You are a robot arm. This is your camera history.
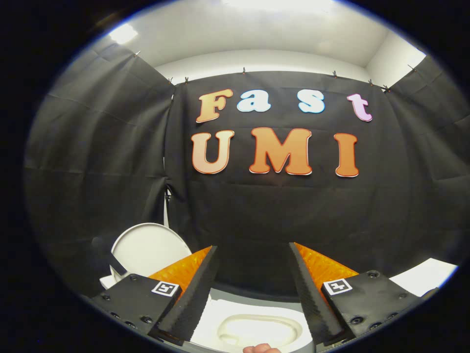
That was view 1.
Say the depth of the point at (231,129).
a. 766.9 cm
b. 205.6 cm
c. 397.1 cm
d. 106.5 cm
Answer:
d
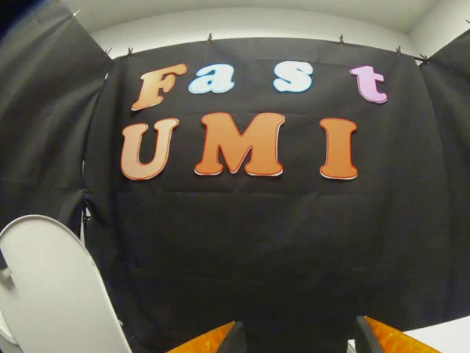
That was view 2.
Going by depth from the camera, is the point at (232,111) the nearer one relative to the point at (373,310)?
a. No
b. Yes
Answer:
a
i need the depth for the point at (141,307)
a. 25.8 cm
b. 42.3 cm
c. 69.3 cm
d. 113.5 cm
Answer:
d
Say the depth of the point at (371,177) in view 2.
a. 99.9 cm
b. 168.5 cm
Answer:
a
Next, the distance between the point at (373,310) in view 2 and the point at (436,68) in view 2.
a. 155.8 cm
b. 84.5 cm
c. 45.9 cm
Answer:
a
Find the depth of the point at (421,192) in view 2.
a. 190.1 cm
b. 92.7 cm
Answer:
b
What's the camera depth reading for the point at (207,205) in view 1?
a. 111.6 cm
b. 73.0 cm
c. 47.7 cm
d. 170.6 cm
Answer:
a
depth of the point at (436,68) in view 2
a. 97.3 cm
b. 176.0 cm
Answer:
a
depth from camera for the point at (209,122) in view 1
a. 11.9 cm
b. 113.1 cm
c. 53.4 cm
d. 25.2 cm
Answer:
b
